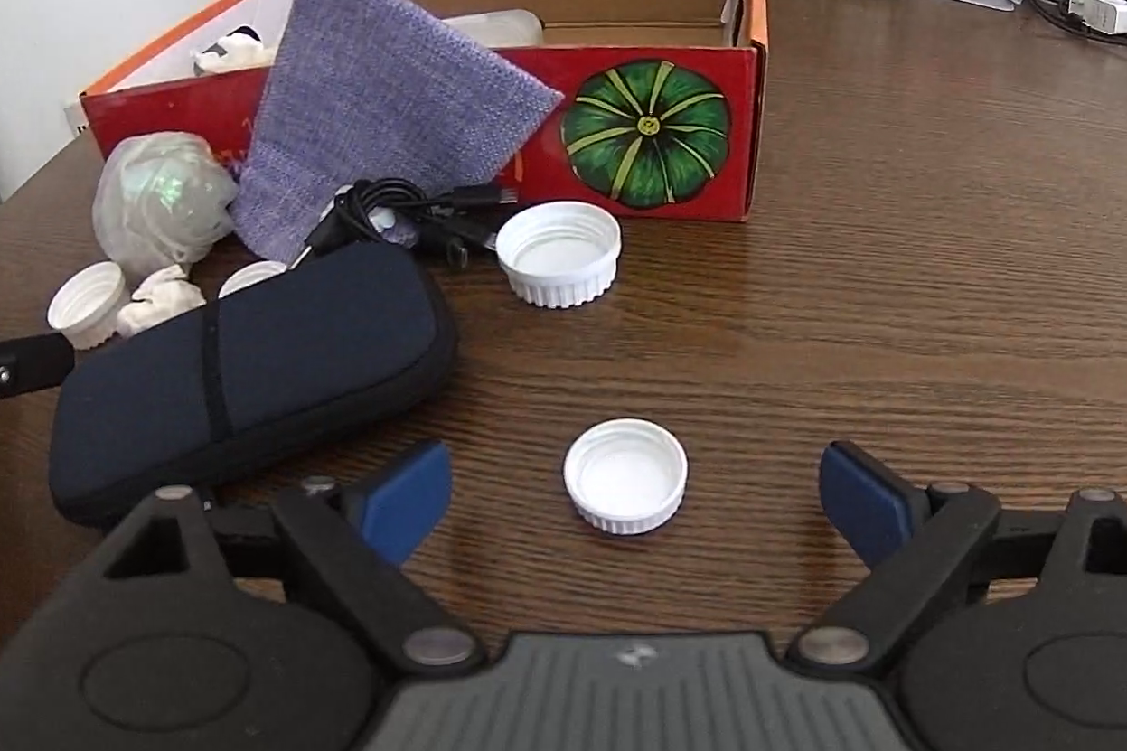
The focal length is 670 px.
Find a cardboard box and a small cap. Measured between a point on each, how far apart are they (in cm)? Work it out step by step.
Cardboard box: at (655, 18), depth: about 42.0 cm
Small cap: at (625, 474), depth: about 16.3 cm
Gap across the image: about 22.5 cm
Depth gap = 42.0 - 16.3 = 25.7 cm
Total distance = sqrt(gap across the image^2 + depth gap^2) = sqrt(22.5^2 + 25.7^2) = 34.2 cm
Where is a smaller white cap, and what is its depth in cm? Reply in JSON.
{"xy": [88, 304], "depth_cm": 20.5}
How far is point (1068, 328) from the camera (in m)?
0.20
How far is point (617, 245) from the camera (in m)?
0.22
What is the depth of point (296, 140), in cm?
23.8
